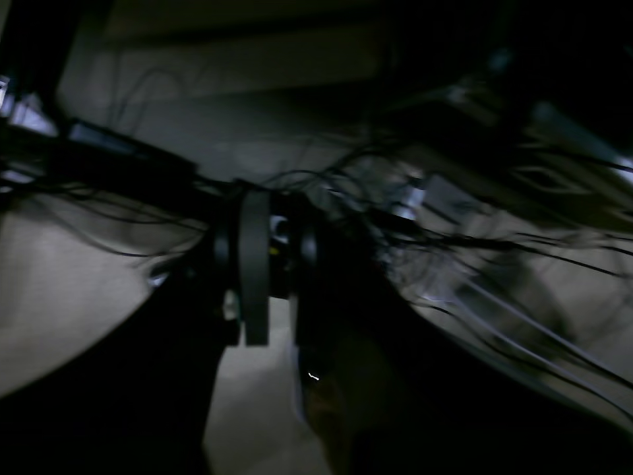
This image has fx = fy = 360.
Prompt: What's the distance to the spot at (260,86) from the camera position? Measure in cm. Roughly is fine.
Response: Maybe 41 centimetres.

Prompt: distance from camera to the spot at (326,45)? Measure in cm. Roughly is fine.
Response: Looks like 43 centimetres.

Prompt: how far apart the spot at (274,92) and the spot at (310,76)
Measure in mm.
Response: About 49 millimetres.

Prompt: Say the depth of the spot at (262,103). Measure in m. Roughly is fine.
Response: 0.42 metres from the camera.

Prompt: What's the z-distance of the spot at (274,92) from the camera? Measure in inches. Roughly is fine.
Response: I'd say 17 inches.

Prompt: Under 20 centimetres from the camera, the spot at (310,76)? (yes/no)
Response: No.

